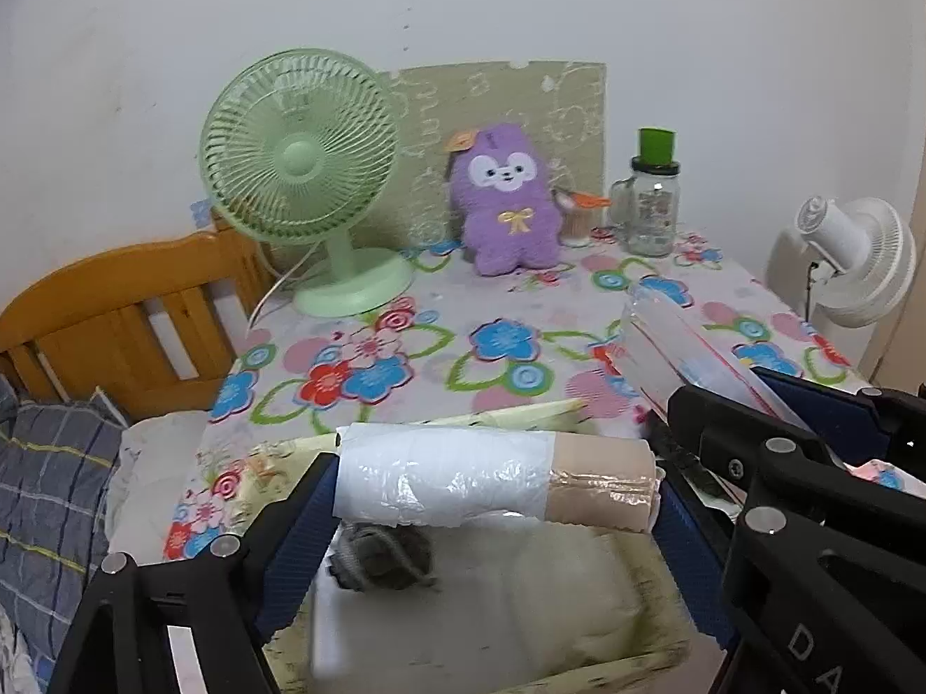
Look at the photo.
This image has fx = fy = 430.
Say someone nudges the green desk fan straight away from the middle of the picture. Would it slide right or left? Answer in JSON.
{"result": "left"}
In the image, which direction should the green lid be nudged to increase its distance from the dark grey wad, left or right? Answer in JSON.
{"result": "right"}
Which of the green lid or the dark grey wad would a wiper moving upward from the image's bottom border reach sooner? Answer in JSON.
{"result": "the dark grey wad"}
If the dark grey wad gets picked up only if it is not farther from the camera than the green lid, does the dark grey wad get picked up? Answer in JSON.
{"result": "yes"}
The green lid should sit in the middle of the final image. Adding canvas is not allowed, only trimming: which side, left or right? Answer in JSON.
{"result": "left"}
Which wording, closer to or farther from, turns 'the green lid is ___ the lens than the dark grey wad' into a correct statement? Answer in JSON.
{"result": "farther from"}
